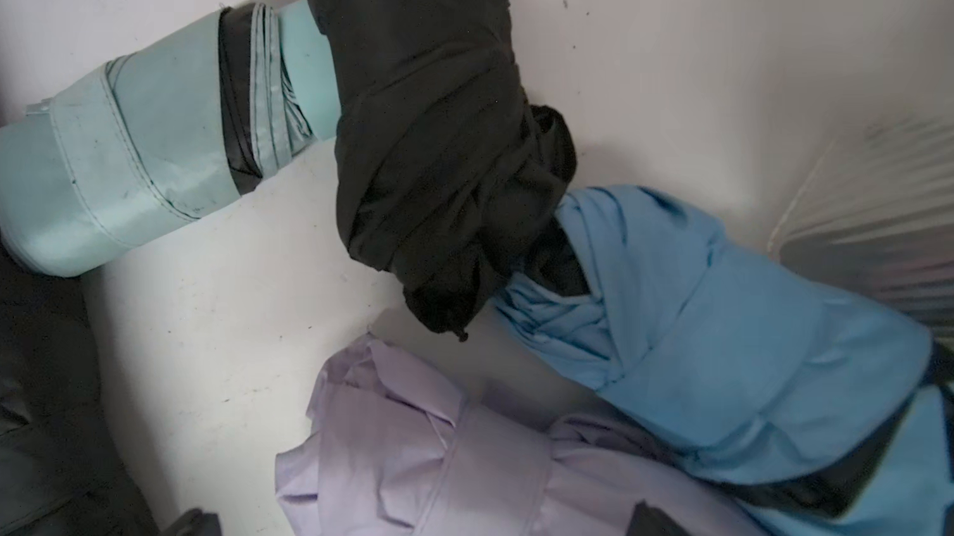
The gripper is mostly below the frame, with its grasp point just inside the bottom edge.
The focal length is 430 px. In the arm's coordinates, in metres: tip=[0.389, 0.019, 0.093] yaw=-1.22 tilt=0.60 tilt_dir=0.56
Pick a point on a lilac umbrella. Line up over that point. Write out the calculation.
Lilac umbrella: at (421, 502)
Where the gripper would land: (436, 484)
Offset right in the picture ~ -0.004 m
Offset up in the picture ~ -0.005 m
Picture right, in the arm's axes = (cos(yaw), sin(yaw)) = (cos(-1.22), sin(-1.22)) = (0.344, -0.939)
Picture up, in the arm's axes = (-sin(yaw), cos(yaw)) = (0.939, 0.344)
Move = offset right * picture right + offset up * picture up = -0.004 * (0.344, -0.939) + (-0.005) * (0.939, 0.344) = (-0.006, 0.002) m
Target = tip + move = (0.389, 0.019) + (-0.006, 0.002) = (0.383, 0.021) m
Distance to move = sqrt((-0.006)**2 + 0.002**2) = 0.006 m
Lined up to begin with (within 0.02 m)? 0.006 < 0.02, so yes
